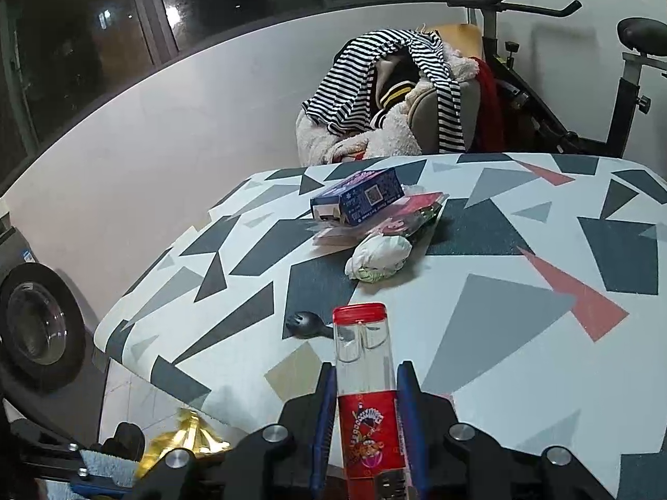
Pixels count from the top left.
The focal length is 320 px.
Which word wrongly describes where the flat red packet at column 408, row 216 is relative to the black plastic spork, left or right?
Answer:
left
Taking x as the pixel column, increasing rightward, which object would argmin over x return: the flat red packet at column 408, row 216 or the black plastic spork?
Answer:
the black plastic spork
